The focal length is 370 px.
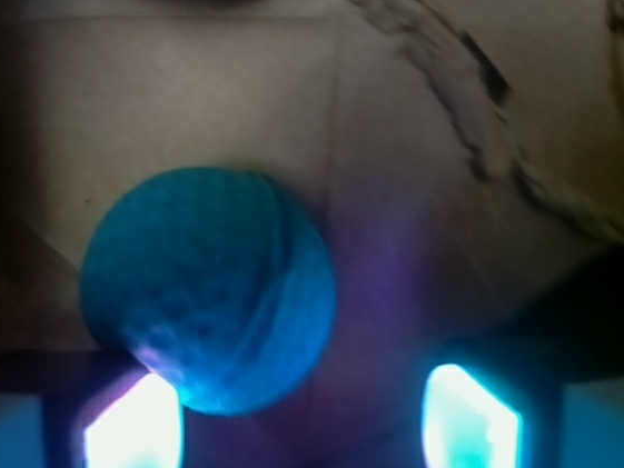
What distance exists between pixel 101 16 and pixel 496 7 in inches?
3.60

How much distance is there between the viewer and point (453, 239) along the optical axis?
0.094 m

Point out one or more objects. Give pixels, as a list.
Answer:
- blue ball (207, 288)

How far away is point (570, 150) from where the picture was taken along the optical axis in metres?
0.091

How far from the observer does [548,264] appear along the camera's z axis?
9.6 cm

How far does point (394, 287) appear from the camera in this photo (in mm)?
95

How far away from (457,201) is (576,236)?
0.034m

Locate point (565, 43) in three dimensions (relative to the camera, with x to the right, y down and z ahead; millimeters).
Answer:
(60, -45, 84)

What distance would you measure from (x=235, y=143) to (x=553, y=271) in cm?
8.8

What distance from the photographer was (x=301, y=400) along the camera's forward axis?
0.095 meters

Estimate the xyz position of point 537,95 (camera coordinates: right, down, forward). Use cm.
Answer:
(5.4, -3.3, 8.8)

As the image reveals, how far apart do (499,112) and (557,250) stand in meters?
0.039

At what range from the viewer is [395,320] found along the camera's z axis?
9.5 cm

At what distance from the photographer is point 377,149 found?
3.54 inches

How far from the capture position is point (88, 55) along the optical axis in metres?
0.082
